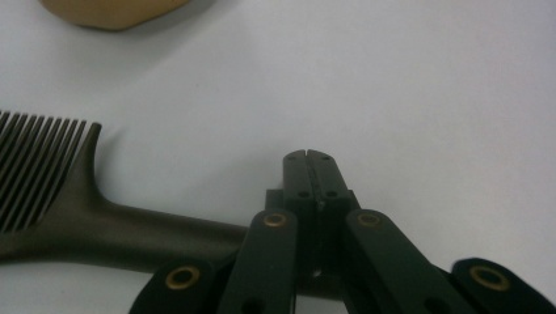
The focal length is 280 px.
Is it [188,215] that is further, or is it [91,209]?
[188,215]

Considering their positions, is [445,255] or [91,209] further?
[445,255]

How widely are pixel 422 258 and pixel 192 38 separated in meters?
0.12

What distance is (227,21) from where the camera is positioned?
0.440 feet

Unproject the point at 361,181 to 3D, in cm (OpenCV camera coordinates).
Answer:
(3.6, 1.1, 12.2)

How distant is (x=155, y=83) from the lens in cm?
11.6

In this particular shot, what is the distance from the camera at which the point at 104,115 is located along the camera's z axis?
0.11m

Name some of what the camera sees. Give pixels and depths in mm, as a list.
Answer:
- dark comb [99,229]: 82 mm

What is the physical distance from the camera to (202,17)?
0.433 feet

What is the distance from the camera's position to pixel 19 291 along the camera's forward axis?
0.09 metres

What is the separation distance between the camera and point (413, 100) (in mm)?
143

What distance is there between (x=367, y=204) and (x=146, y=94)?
0.10m

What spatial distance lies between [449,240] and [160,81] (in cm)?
13.9

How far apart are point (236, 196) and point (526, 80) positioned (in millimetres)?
184

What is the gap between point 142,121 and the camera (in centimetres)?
11.0

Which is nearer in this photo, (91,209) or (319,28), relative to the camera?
(91,209)

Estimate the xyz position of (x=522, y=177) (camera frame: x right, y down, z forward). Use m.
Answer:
(0.124, 0.011, 0.142)

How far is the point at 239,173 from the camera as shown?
111 mm
